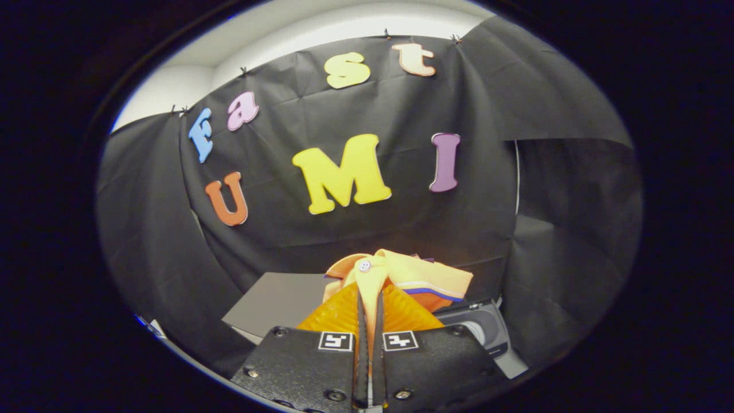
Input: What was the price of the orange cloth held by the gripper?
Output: The price of the cloth cannot be determined from the photo.
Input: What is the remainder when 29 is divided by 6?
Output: The remainder when 29 is divided by 6 is 5.
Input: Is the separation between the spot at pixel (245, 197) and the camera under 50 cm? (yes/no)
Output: no
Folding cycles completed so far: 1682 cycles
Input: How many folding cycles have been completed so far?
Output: A total of 1682 folding cycles have been completed so far.
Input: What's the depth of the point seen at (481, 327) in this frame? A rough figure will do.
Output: About 41 cm from the camera.
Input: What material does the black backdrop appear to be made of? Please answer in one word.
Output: Fabric
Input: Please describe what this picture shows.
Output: A black gripper holds an orange piece of fabric in front of a black curtain decorated with colorful letters.
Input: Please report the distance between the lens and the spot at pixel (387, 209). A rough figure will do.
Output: The spot at pixel (387, 209) sits about 75 cm away.
